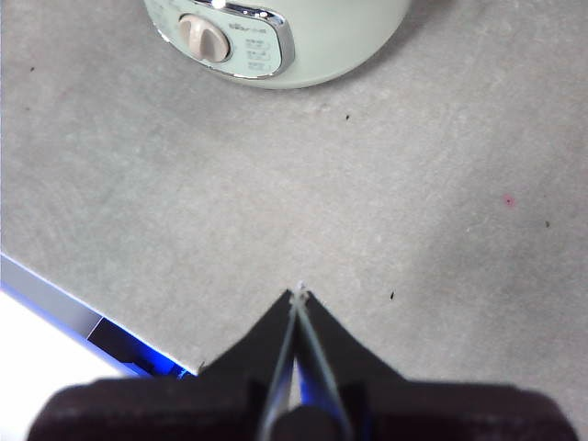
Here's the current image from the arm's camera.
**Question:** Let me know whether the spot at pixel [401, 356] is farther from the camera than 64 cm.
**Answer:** no

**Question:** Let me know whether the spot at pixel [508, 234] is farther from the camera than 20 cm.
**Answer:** yes

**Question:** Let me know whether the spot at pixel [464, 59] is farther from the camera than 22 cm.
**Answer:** yes

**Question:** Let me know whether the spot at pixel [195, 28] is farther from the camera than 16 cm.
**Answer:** yes

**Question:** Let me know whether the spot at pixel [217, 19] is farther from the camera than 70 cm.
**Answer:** no

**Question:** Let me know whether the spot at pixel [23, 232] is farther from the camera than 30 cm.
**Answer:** yes

